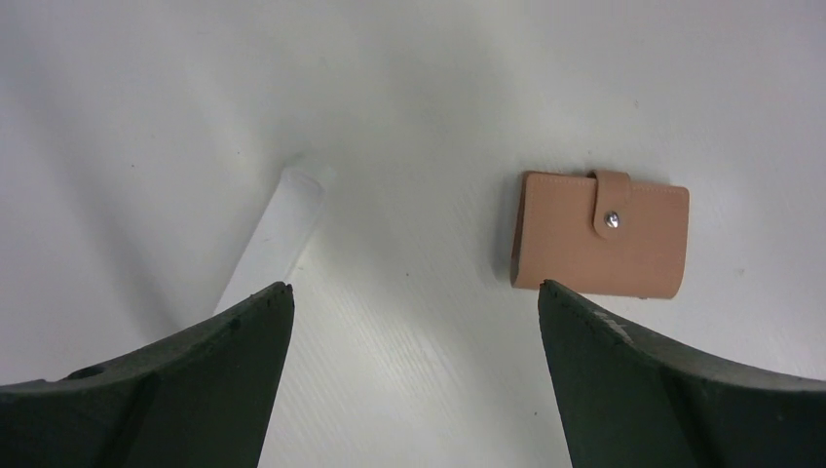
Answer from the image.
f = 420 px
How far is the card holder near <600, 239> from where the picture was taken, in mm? 255 millimetres
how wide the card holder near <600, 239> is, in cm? 10 centimetres
